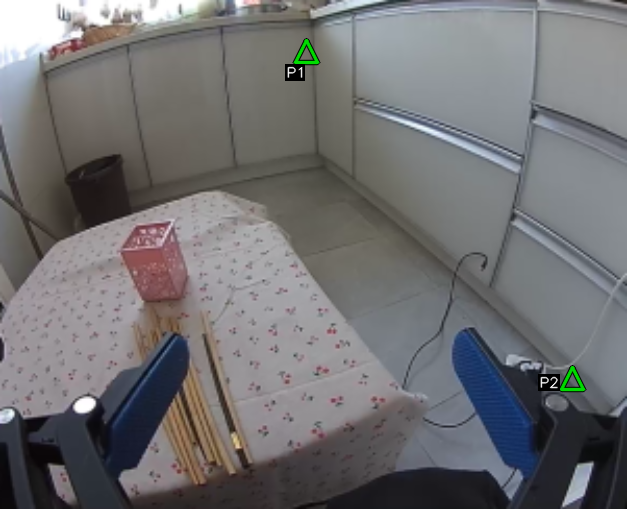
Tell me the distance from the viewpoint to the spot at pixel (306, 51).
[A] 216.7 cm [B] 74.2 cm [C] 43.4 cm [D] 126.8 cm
D
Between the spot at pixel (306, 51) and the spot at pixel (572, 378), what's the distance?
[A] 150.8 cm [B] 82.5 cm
A
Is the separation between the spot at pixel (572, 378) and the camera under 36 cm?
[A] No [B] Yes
A
